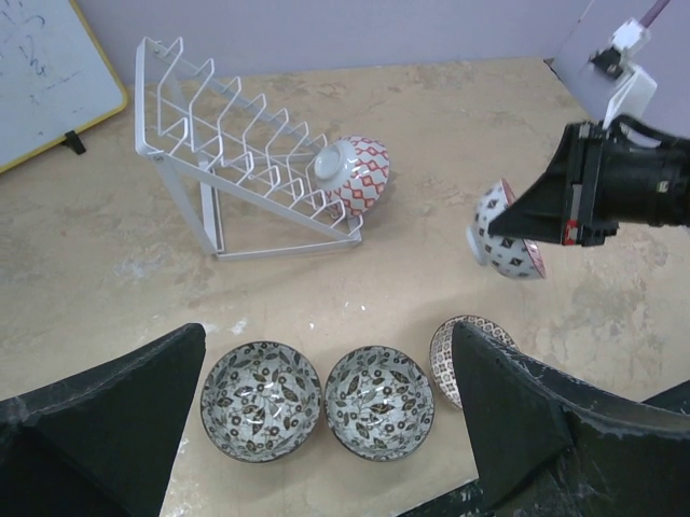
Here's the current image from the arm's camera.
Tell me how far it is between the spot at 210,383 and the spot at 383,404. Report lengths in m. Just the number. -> 0.191
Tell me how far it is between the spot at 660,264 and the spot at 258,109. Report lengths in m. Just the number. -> 0.674
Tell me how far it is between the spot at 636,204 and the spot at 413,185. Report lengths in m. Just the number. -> 0.387
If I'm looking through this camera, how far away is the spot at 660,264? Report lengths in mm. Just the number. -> 681
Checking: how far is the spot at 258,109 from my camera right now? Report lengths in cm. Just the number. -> 52.4
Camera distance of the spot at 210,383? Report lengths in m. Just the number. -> 0.414
